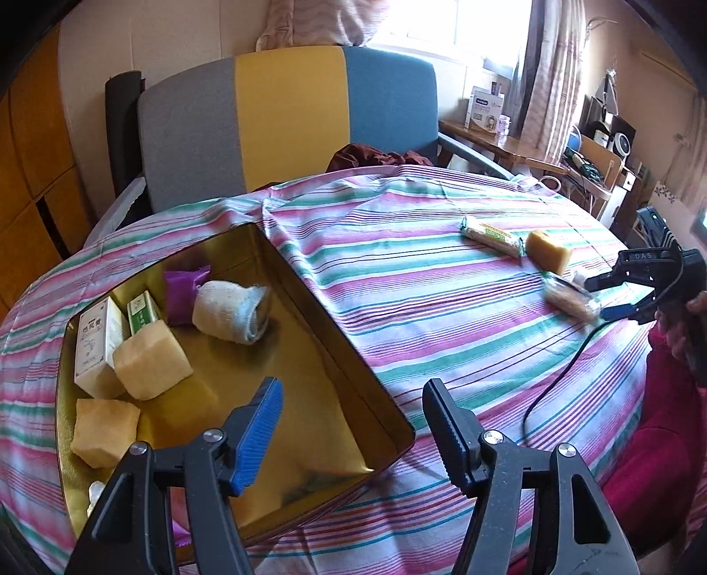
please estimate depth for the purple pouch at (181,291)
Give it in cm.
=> 23.5 cm from the camera.
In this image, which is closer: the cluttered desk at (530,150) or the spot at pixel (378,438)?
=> The nearer one is the spot at pixel (378,438).
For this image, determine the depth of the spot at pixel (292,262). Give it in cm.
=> It's about 29.7 cm away.
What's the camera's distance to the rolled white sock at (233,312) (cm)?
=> 21.2 cm, roughly.
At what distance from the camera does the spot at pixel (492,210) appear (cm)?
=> The depth is 45.3 cm.
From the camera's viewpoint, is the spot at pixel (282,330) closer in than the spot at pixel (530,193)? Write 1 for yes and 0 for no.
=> 1
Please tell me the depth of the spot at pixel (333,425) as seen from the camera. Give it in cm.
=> Around 19.4 cm.
